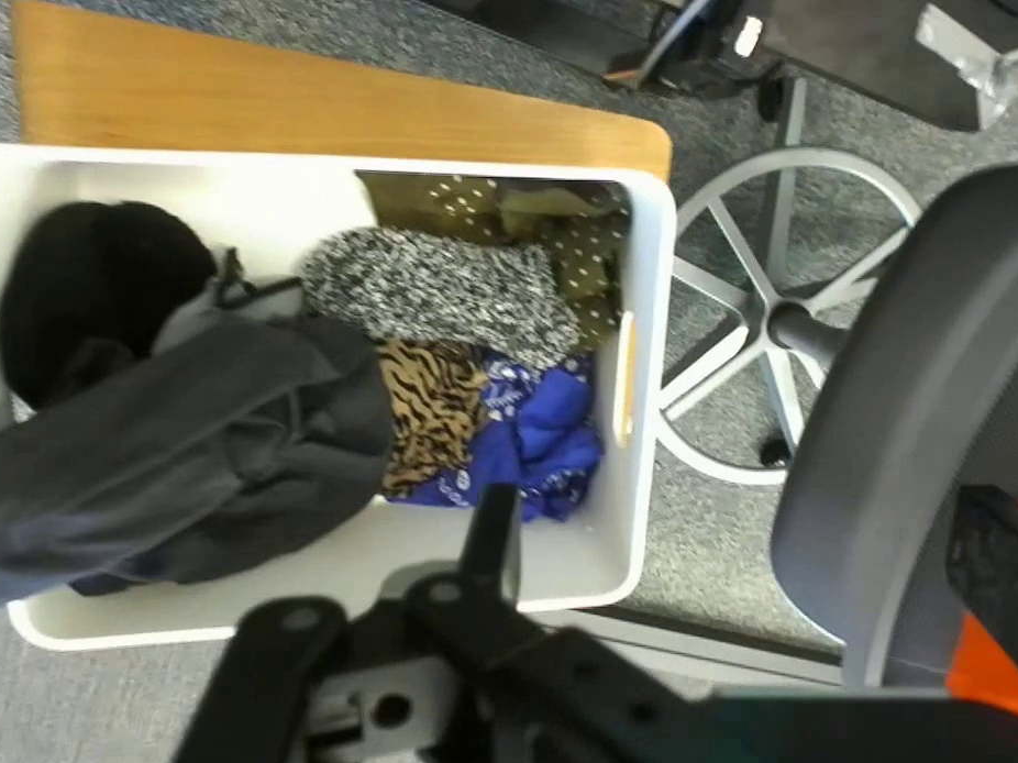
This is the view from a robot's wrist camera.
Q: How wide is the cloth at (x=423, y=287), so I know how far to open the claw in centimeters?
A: 7.5
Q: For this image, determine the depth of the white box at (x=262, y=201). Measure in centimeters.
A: 55.7
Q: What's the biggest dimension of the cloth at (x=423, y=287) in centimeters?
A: 19.4
